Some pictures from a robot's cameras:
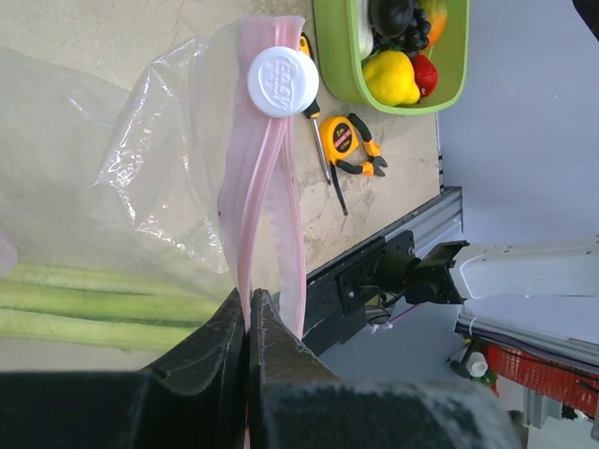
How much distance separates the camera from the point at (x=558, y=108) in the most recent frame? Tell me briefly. Its depth is about 67.5 centimetres.
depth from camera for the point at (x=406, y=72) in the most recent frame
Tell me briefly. The point at (x=406, y=72) in the most recent frame sits about 54.4 centimetres away.
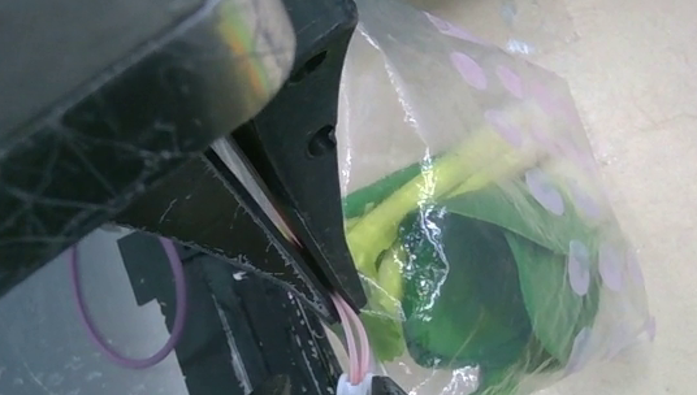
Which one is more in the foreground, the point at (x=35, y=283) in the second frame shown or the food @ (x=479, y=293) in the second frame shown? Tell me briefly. The food @ (x=479, y=293) in the second frame shown, I think.
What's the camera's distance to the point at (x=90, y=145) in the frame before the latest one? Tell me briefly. The depth is 34.2 centimetres.
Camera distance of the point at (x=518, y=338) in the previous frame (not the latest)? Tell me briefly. 83.6 centimetres from the camera.
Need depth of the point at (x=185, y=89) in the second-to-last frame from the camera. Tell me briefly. Looks like 40.1 centimetres.
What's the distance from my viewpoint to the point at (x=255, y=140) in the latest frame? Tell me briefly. Around 11.0 centimetres.
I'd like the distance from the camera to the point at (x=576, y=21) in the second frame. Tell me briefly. Looks like 48.9 centimetres.
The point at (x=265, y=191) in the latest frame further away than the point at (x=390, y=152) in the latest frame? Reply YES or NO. NO
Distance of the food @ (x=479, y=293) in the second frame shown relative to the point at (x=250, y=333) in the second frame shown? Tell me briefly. Estimated: 28.1 centimetres.
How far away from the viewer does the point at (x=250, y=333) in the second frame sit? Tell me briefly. I'd say 45.2 centimetres.
